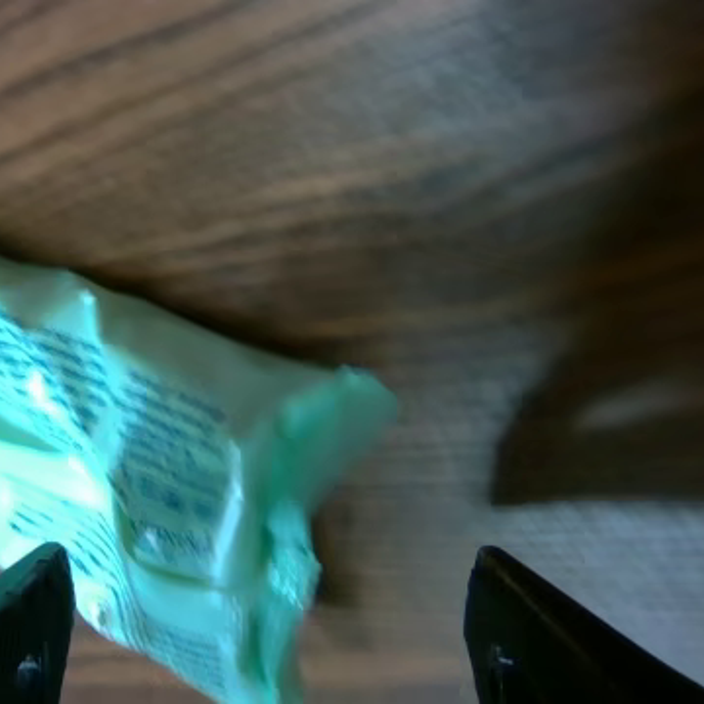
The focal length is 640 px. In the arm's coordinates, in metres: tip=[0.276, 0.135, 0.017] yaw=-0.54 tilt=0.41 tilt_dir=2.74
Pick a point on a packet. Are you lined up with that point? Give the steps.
Packet: at (83, 427)
Where the gripper would land: (264, 582)
Error right in the picture ≈ -0.031 m
Error up in the picture ≈ 0.019 m
Picture right, in the arm's axes = (cos(yaw), sin(yaw)) = (cos(-0.54), sin(-0.54)) = (0.858, -0.514)
Picture up, in the arm's axes = (-sin(yaw), cos(yaw)) = (0.514, 0.858)
Move = error right × picture right + error up × picture up = -0.031 × (0.858, -0.514) + 0.019 × (0.514, 0.858) = (-0.017, 0.032) m
Target = tip + move = (0.276, 0.135) + (-0.017, 0.032) = (0.259, 0.167) m
Distance to move = √((-0.017)² + 0.032²) = 0.036 m
Lined up (within 0.02 m)? 0.036 ≥ 0.02, so no
